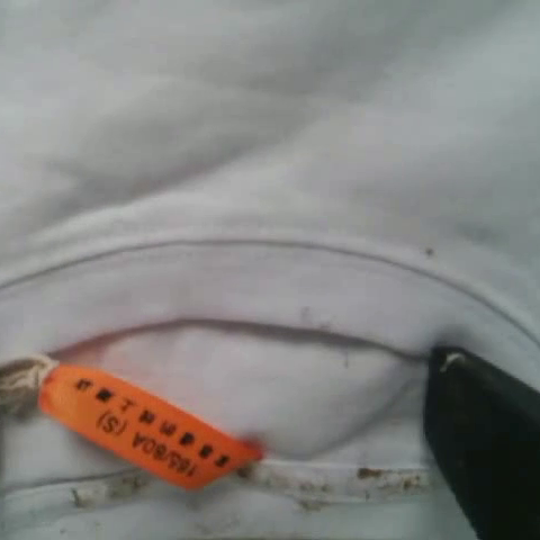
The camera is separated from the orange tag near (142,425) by 11.1 centimetres.
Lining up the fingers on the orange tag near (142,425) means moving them 1.3 centimetres left and 0.1 centimetres down.
